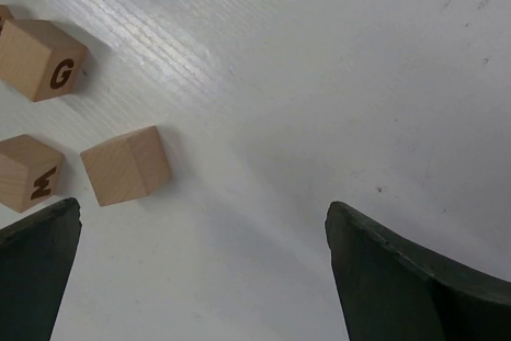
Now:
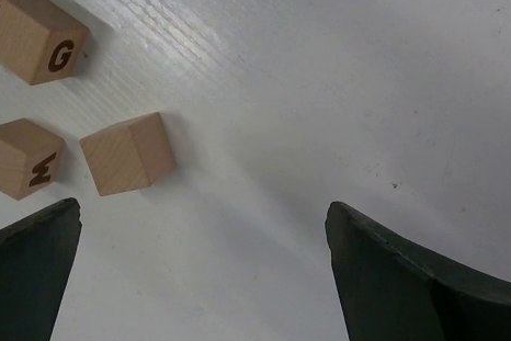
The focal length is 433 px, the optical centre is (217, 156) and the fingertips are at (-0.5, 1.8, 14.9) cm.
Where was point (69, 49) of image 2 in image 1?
[69, 68]
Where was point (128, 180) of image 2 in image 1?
[127, 191]
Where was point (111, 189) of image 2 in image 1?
[110, 199]
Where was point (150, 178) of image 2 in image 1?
[148, 188]
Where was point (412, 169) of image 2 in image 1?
[395, 174]
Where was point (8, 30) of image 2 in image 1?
[11, 50]
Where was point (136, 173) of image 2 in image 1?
[134, 184]
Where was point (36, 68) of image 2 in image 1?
[38, 86]
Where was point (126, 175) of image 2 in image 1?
[125, 186]
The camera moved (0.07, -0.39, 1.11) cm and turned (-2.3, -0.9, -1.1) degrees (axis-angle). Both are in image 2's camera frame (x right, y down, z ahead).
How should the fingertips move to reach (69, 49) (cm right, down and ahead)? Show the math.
Match in image 1: (69, 68)
Lens distortion: small
Without the rotation = (69, 68) rotated by (2.3, 0.9, 1.1) degrees = (77, 47)
Disparity in x = 77 - 69 = 8 px, too small to triangulate
Depth by eye ≈ 21.0 cm
Right of the camera = (x - centre x) * depth / focal length = (69 - 217) * 21.0 / 433 = -7.2 cm
Down from the camera = (y - centre y) * depth / focal length = (49 - 156) * 21.0 / 433 = -5.2 cm
From the fingertips = (right, down, depth) - fingertips = (-7.2, -5.2, 21.0) - (-0.5, 1.8, 14.9) = (-6.7, -7.0, 6.1) cm
Would closing now pinch that exact spot? no
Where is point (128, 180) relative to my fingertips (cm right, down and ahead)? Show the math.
Match in image 1: (127, 191)
Lens distortion: small
Without the rotation = (127, 191) rotated by (2.3, 0.9, 1.1) degrees = (134, 172)
Disparity in y = 172 - 180 = -8 px, too small to triangulate
Depth by eye ≈ 20.0 cm
Right of the camera = (x - centre x) * depth / focal length = (128 - 217) * 20.0 / 433 = -4.1 cm
Down from the camera = (y - centre y) * depth / focal length = (180 - 156) * 20.0 / 433 = 1.1 cm
From the fingertips = (right, down, depth) - fingertips = (-4.1, 1.1, 20.0) - (-0.5, 1.8, 14.9) = (-3.6, -0.7, 5.1) cm
Would closing now pinch that exact spot? no
